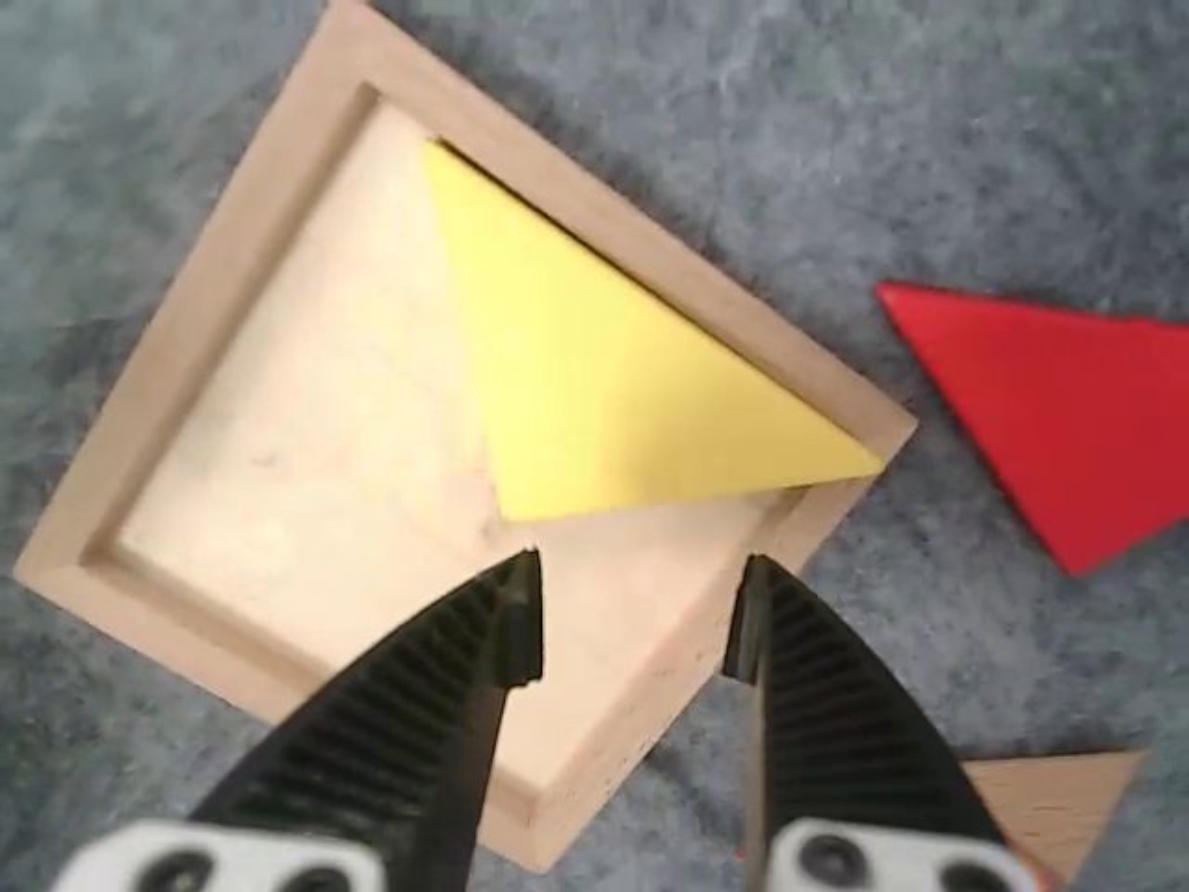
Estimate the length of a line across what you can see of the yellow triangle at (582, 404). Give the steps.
Physical span ≈ 5.0 cm
Edges: (504, 515), (657, 300)
Span in pixels = √((657 − 504)² + (515 − 300)²) = 264 px
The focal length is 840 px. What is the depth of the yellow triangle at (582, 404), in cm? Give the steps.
Distance from the camera = focal length × physical span ÷ span in pixels = 840 × 5.0 ÷ 264 = 15.9 cm
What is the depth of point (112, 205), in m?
0.155
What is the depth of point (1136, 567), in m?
0.169
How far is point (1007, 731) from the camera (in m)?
0.179
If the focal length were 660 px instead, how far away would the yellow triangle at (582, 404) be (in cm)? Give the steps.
Distance from the camera = focal length × physical span ÷ span in pixels = 660 × 5.0 ÷ 264 = 12.5 cm
